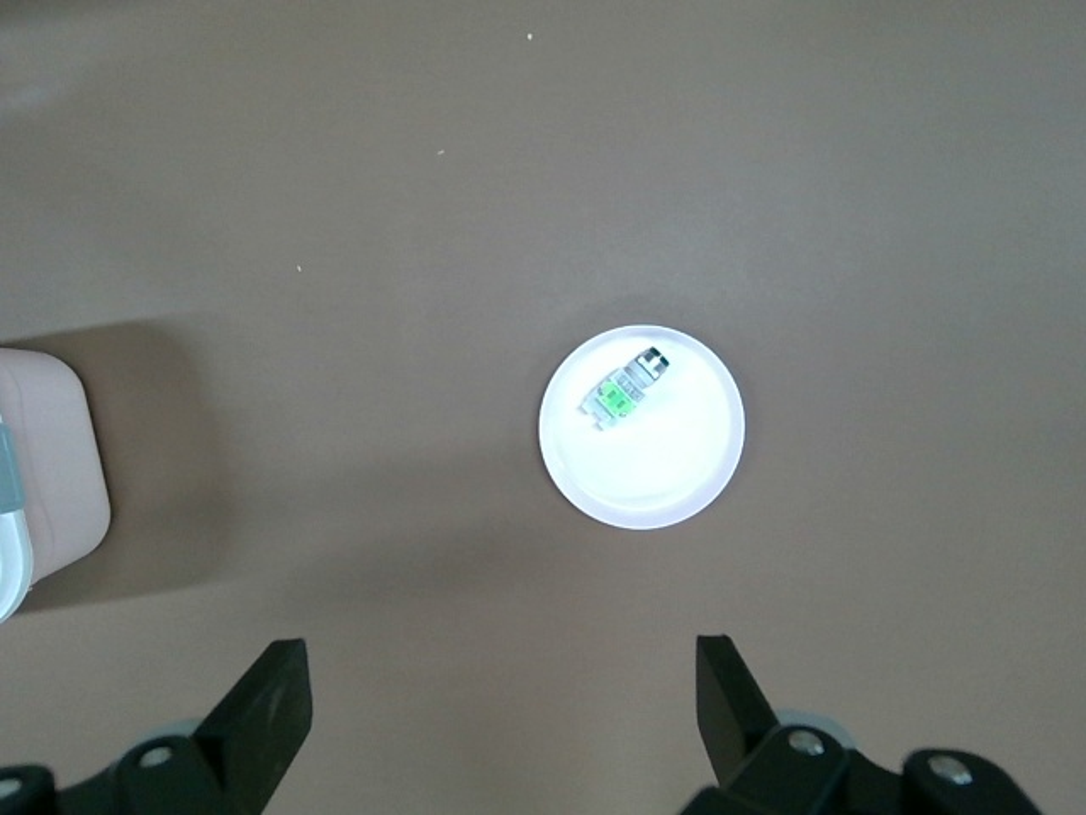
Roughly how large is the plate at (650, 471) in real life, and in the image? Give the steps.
Real size ≈ 18.5 cm
Edges: (538, 427), (744, 427)
Apparent size = 744 - 538 = 206 px
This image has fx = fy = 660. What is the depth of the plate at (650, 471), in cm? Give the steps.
Distance from the camera = focal length · real size / apparent size = 660 · 18.5 / 206 = 59.3 cm
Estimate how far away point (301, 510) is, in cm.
61.9
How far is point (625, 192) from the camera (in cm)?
58.8
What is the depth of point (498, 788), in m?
0.635
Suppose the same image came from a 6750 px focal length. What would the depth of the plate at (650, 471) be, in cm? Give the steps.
Distance from the camera = focal length · real size / apparent size = 6750 · 18.5 / 206 = 606.2 cm
